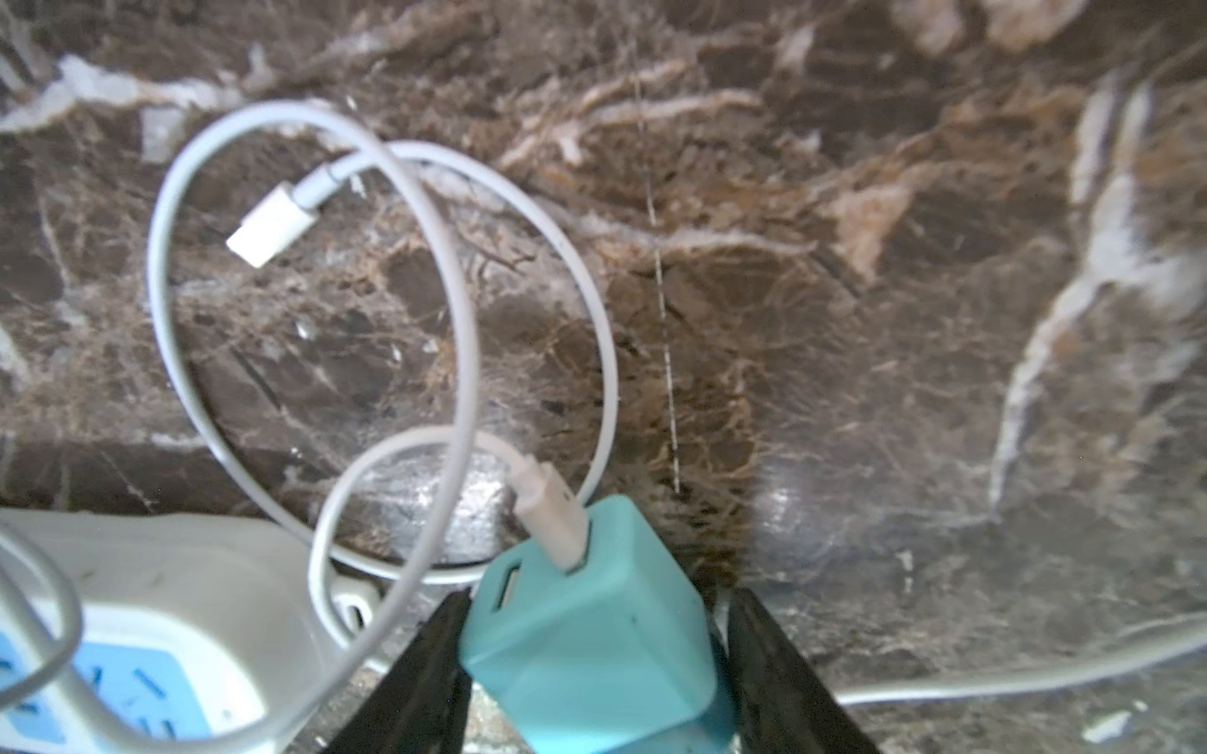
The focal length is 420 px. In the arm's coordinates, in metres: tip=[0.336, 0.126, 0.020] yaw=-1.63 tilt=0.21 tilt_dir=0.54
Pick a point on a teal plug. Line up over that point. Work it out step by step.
Teal plug: pixel (584, 648)
Going straight down, the gripper lands at: (604, 615)
Offset right in the image ≈ -0.002 m
Offset up in the image ≈ 0.010 m (measured parallel to the ground, though from here the point appears below the landing spot)
Image right, in the arm's axes = (cos(yaw), sin(yaw)) = (cos(-1.63), sin(-1.63)) = (-0.059, -0.998)
Image up, in the arm's axes = (-sin(yaw), cos(yaw)) = (0.998, -0.059)
Move = offset right × image right + offset up × image up = -0.002 × (-0.059, -0.998) + 0.010 × (0.998, -0.059) = (0.010, 0.001) m
Goal = tip + move = (0.336, 0.126) + (0.010, 0.001) = (0.346, 0.127) m
Length of the move = √(0.010² + 0.001²) = 0.010 m
Already lined up (within 0.02 m)? 0.010 < 0.02, so yes
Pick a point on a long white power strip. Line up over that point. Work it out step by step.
Long white power strip: pixel (207, 642)
Going straight down, the gripper lands at: (604, 615)
Offset right in the image ≈ -0.080 m
Offset up in the image ≈ 0.001 m
Image right, in the arm's axes = (cos(yaw), sin(yaw)) = (cos(-1.63), sin(-1.63)) = (-0.059, -0.998)
Image up, in the arm's axes = (-sin(yaw), cos(yaw)) = (0.998, -0.059)
Move = offset right × image right + offset up × image up = -0.080 × (-0.059, -0.998) + 0.001 × (0.998, -0.059) = (0.006, 0.080) m
Goal = tip + move = (0.336, 0.126) + (0.006, 0.080) = (0.342, 0.206) m
Length of the move = √(0.006² + 0.080²) = 0.080 m
Already lined up (within 0.02 m)? 0.080 ≥ 0.02, so no
